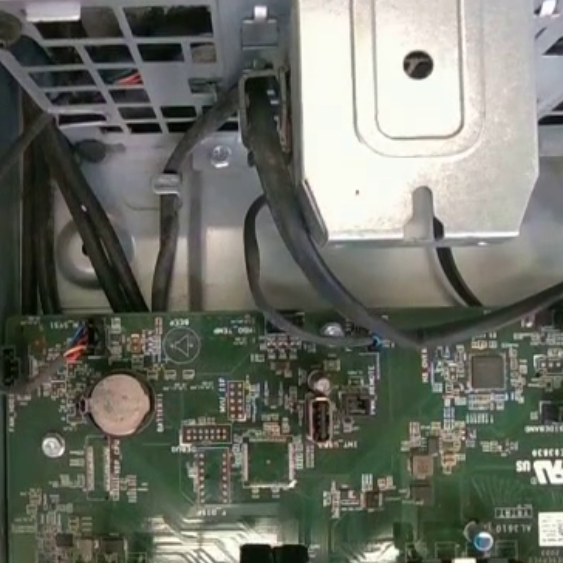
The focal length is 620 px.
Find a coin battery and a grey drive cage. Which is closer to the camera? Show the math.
Coin battery: at (121, 406), depth ≈ 20.0 cm
Grey drive cage: at (412, 98), depth ≈ 12.4 cm
Comparison: 12.4 < 20.0
Answer: grey drive cage
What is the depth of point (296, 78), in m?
0.129
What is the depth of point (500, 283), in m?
0.219
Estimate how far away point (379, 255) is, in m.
0.220
